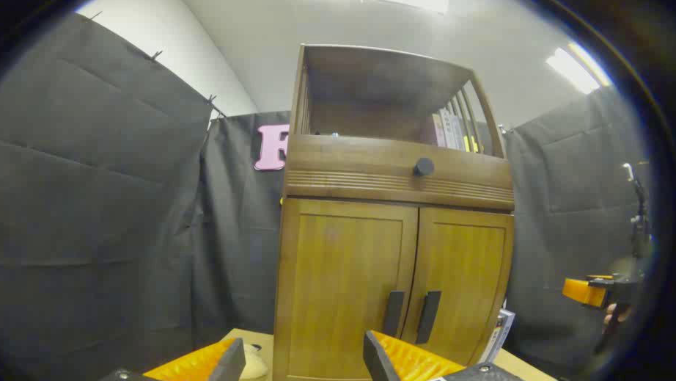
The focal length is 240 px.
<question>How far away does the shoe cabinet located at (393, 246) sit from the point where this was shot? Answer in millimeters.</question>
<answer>around 436 millimeters</answer>
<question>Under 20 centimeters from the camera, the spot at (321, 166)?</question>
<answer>no</answer>
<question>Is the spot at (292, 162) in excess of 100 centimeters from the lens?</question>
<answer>no</answer>
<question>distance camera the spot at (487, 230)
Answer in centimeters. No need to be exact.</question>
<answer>around 43 centimeters</answer>
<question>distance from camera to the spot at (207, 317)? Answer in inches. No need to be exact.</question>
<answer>around 36 inches</answer>
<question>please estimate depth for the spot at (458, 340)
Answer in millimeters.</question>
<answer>around 375 millimeters</answer>
